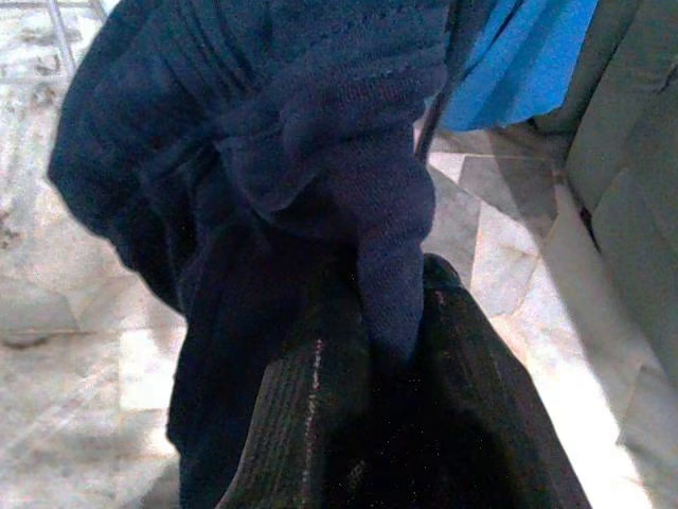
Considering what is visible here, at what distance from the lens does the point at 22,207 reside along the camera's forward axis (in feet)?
3.117

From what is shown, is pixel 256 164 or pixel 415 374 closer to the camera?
pixel 415 374

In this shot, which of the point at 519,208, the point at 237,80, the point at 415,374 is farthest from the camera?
the point at 519,208

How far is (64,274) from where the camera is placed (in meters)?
0.867

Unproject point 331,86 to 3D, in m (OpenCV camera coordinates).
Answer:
(-0.001, -0.026, 0.070)

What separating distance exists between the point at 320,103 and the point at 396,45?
0.015 m

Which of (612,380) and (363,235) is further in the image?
(612,380)

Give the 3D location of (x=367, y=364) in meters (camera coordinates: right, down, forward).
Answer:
(0.004, 0.017, 0.062)

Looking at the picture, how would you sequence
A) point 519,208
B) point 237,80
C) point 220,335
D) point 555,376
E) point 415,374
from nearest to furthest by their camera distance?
point 415,374
point 237,80
point 220,335
point 555,376
point 519,208

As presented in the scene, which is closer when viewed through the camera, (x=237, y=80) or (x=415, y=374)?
(x=415, y=374)

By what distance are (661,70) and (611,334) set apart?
0.476m

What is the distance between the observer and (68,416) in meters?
0.723

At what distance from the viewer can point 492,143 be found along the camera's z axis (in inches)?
42.40

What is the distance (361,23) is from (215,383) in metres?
0.094

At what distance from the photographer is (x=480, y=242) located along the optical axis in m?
0.924

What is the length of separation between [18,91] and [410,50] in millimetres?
1436

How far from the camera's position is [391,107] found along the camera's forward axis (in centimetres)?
6.9

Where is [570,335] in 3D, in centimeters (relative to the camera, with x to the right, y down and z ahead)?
(45.0, 16.8, 83.2)

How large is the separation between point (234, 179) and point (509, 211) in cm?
95.1

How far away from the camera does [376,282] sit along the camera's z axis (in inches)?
2.62

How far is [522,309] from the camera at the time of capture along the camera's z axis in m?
0.854

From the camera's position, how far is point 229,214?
119 millimetres

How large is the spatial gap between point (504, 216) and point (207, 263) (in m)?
0.938
